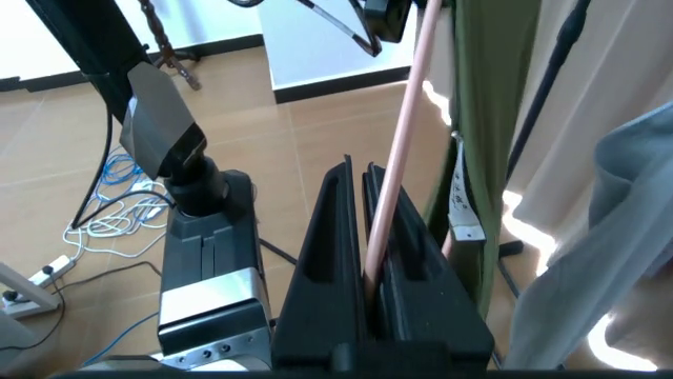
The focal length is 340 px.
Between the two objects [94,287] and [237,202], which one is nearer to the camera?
[237,202]

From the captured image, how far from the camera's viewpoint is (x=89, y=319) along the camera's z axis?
1.269m

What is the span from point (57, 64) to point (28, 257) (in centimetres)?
177.1

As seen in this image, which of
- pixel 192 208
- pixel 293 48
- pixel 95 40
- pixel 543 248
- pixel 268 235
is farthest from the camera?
pixel 293 48

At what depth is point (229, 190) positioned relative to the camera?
0.588 m

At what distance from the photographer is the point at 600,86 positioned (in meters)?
0.712

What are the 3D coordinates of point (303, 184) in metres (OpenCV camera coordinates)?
(-0.136, -0.028, 1.601)

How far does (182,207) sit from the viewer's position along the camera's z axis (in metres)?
0.541

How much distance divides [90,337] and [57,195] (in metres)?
0.943

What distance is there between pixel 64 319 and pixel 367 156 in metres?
1.398

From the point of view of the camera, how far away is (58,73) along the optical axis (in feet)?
8.521

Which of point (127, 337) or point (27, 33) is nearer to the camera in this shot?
point (127, 337)

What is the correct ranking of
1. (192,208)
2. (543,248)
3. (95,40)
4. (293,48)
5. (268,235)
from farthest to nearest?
(293,48)
(268,235)
(543,248)
(192,208)
(95,40)

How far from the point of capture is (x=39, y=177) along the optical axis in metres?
1.911

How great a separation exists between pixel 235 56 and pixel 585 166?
2444 mm

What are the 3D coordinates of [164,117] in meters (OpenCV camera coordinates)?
(-0.212, -0.093, 0.431)

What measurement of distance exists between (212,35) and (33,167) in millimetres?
1496

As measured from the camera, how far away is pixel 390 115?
183.2cm

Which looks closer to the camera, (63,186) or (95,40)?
(95,40)

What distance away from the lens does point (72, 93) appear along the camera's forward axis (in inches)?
100.48

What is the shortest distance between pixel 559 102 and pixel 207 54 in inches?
100.34

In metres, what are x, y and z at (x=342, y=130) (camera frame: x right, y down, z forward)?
(0.052, -0.323, 1.827)

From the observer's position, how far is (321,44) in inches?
79.47
